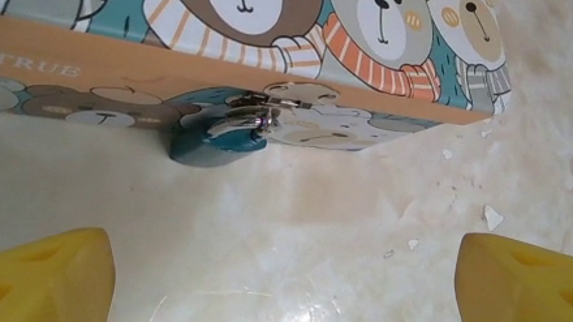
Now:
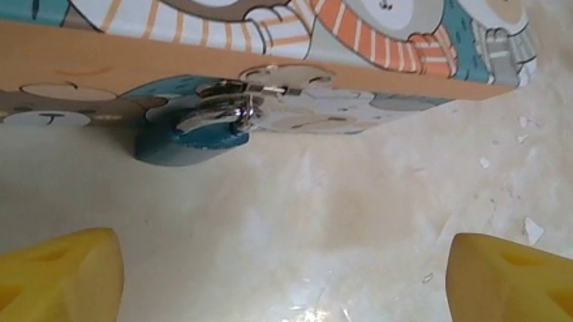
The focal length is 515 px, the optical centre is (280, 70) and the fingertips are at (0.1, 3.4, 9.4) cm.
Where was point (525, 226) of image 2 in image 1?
[485, 213]
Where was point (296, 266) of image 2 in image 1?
[265, 236]
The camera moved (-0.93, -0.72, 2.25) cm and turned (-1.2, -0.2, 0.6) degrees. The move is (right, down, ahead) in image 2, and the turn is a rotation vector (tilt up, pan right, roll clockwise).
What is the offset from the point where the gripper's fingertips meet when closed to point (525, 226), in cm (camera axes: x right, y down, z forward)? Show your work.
In image 1: (485, 213)
Lens distortion: small
Corrected for the turn = (485, 213) rotated by (1.2, 0.2, -0.6) degrees = (487, 199)
Shift in x = 487 - 525 = -38 px
Pixels from centre = 487 - 280 = 207 px
Depth = (focal length · move right - pixels from centre · move ahead) / shift = (515 · (-0.93) - 207 · 2.25) / (-38) = (-478.95 - 465.75) / (-38) = -944.7 / (-38) = 24.9 cm
Right of the camera ≈ 12.0 cm
Down from the camera ≈ 7.6 cm
From the fingertips = (right, down, depth) - fingertips = (12.0, 7.6, 24.9) - (0.1, 3.4, 9.4) = (11.9, 4.2, 15.5) cm
Would closing now pinch that exact spot? no
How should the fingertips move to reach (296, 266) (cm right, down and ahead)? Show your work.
In image 1: (265, 236)
Lens distortion: small
Corrected for the turn = (265, 236) rotated by (1.2, 0.2, -0.6) degrees = (269, 224)
Shift in y = 224 - 266 = -42 px
Pixels from centre = 224 - 70 = 154 px
Depth = (focal length · move down - pixels from centre · move ahead) / shift = (515 · (-0.72) - 154 · 2.25) / (-42) = (-370.8 - 346.5) / (-42) = -717.3 / (-42) = 17.1 cm
Right of the camera = (x - centre x) · depth / focal length = (296 - 280) · 17.1 / 515 = 0.5 cm
Down from the camera = (y - centre y) · depth / focal length = (266 - 70) · 17.1 / 515 = 6.5 cm
From the fingertips = (right, down, depth) - fingertips = (0.5, 6.5, 17.1) - (0.1, 3.4, 9.4) = (0.4, 3.1, 7.7) cm
Would closing now pinch that exact spot? no
